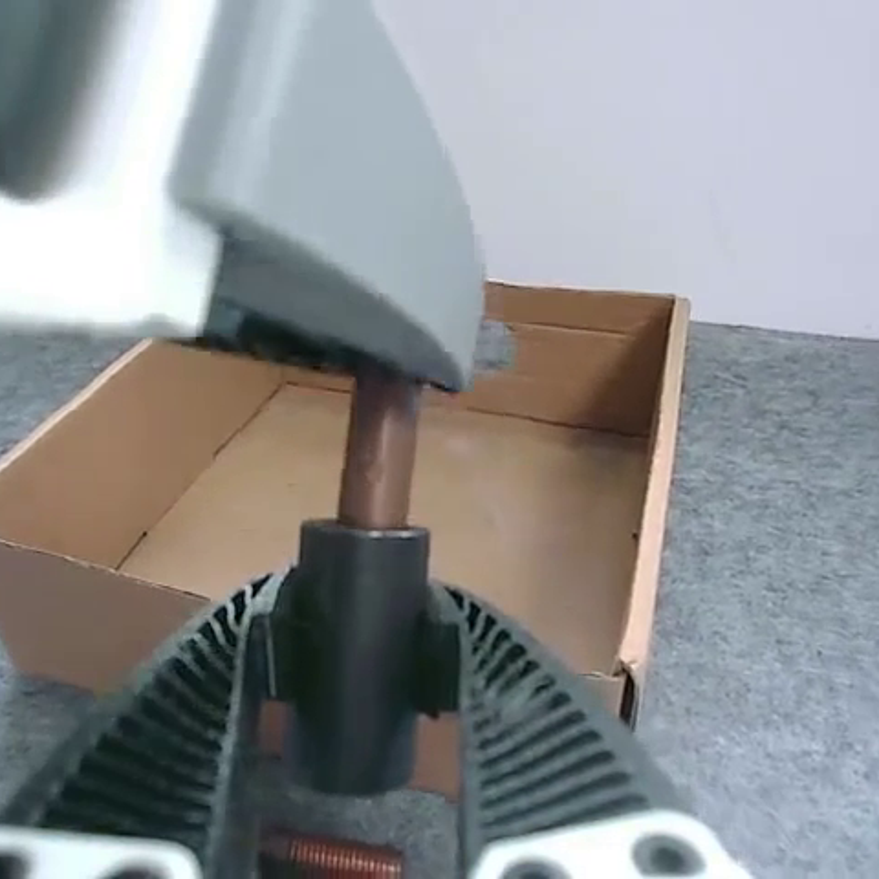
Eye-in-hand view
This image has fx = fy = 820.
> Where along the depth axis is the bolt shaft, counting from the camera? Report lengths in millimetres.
roughly 117 mm
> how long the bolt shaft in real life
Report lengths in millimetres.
roughly 22 mm
